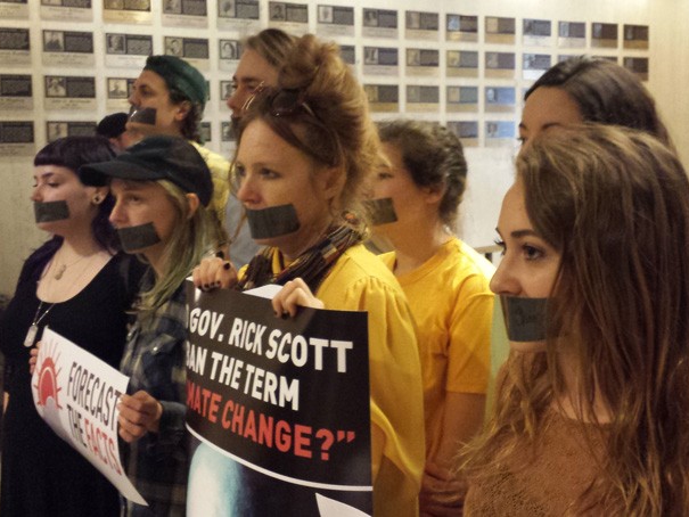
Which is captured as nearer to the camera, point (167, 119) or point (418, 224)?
point (418, 224)

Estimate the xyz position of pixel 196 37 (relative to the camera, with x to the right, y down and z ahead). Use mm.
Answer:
(-673, -1007, 4388)

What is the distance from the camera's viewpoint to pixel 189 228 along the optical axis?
2.46 m

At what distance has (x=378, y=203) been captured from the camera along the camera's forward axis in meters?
2.58

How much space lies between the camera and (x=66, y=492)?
9.23 feet

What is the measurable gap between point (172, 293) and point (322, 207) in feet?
1.98

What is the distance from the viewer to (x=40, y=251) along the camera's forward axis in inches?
124

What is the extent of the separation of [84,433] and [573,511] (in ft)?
5.01

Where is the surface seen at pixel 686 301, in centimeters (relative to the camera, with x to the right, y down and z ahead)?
(45, 6, 127)

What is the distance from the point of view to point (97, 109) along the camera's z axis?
14.3ft

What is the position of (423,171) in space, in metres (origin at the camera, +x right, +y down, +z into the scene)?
(0.21, -0.24, 2.61)

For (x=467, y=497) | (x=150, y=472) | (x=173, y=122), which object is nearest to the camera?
(x=467, y=497)

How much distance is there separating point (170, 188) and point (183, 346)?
0.43m

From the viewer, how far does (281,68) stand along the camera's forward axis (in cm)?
190

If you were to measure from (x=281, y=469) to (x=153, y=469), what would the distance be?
68 cm

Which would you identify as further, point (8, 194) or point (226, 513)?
point (8, 194)

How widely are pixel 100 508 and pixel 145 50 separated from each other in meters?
2.23

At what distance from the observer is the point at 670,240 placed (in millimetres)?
1258

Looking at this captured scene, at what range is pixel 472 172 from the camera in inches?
184

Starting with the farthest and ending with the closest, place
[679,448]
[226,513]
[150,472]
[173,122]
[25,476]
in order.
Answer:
[173,122], [25,476], [150,472], [226,513], [679,448]

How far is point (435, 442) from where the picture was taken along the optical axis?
90.9 inches

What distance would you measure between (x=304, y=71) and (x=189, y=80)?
6.65 feet
